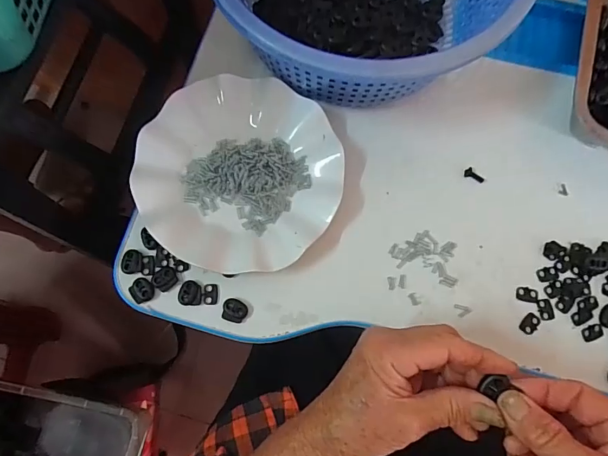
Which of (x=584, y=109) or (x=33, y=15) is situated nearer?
(x=33, y=15)

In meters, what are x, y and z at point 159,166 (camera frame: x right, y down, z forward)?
(-0.131, -0.056, 0.369)

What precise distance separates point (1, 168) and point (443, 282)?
1.267 feet

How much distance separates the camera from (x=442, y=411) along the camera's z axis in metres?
0.261

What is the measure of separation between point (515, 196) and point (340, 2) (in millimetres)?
253

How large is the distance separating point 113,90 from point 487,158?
116.8 cm

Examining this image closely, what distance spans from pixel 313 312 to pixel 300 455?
11.4 centimetres

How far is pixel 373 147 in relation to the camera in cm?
40.0

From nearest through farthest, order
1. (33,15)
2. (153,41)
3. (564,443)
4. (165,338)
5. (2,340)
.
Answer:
(564,443), (33,15), (153,41), (2,340), (165,338)

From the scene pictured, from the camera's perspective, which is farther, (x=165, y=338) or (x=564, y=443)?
(x=165, y=338)

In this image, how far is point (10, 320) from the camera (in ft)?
2.630

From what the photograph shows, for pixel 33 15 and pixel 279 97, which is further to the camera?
pixel 279 97

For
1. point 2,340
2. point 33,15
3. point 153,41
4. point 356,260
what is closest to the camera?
point 33,15

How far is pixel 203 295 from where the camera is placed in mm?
351

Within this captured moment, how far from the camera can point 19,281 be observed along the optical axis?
1.034 meters

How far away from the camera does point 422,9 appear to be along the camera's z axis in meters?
0.436

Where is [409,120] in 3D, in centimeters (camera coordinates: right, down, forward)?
(10.1, -10.4, 41.0)

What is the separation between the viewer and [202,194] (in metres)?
0.373

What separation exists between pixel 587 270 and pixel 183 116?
0.385m

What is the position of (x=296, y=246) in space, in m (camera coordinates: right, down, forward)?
(-0.007, 0.016, 0.349)

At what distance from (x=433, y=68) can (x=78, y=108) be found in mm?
1079

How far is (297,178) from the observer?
0.380 meters

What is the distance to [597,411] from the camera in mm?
251
